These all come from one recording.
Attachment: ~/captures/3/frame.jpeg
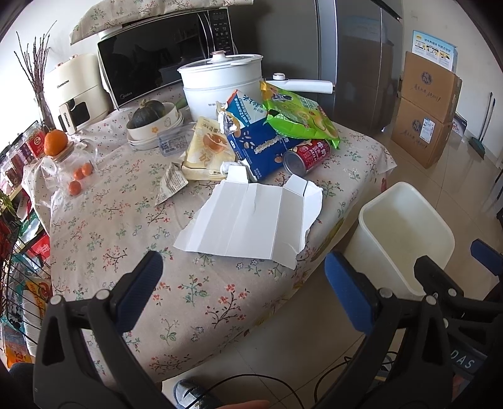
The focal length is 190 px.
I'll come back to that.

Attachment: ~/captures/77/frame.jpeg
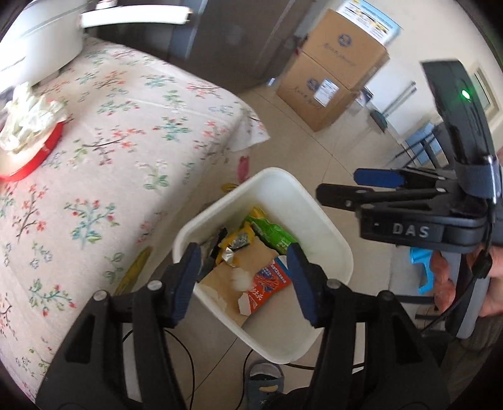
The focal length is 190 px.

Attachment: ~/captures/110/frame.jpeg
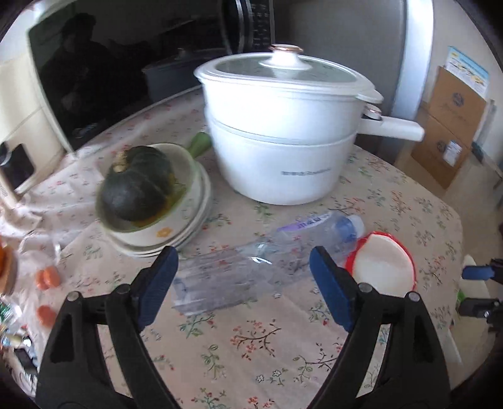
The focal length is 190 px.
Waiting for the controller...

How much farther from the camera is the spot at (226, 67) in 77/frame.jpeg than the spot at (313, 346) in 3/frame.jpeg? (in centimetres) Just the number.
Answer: 14.4
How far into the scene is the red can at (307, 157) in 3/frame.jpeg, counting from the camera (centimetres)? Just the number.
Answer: 29.8
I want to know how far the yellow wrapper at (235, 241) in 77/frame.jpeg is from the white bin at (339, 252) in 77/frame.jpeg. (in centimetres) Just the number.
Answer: 19.9
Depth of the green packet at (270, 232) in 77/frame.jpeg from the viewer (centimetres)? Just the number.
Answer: 37.1
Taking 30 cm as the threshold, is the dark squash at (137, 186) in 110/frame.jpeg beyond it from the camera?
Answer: no
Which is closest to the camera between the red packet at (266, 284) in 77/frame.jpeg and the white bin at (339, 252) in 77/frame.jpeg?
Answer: white bin
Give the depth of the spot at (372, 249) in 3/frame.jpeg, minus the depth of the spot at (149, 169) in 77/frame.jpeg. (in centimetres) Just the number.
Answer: 12.6
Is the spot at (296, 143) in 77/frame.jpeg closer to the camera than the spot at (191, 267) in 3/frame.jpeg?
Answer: no
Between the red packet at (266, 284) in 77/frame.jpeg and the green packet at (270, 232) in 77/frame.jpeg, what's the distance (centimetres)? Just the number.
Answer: 12.0
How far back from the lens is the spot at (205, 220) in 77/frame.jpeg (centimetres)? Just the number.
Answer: 21.6
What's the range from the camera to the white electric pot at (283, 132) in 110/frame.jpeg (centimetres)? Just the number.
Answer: 18.2
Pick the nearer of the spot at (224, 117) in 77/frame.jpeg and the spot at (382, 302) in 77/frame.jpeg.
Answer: spot at (382, 302) in 77/frame.jpeg
